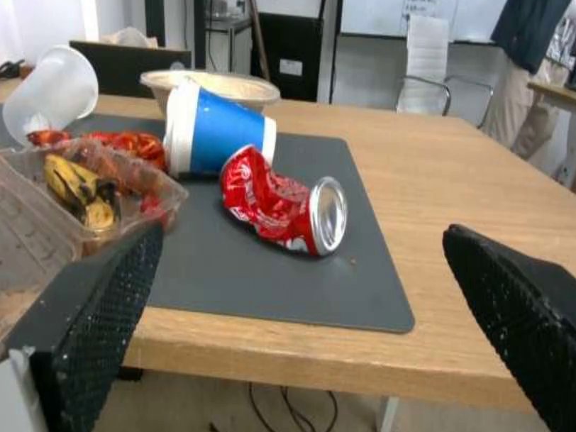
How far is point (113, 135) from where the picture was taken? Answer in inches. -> 17
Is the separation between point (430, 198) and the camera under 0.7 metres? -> Yep.
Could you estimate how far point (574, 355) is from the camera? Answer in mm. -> 72
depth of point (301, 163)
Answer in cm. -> 47
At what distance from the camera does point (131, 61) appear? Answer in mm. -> 676
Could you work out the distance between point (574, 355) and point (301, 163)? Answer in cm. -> 41
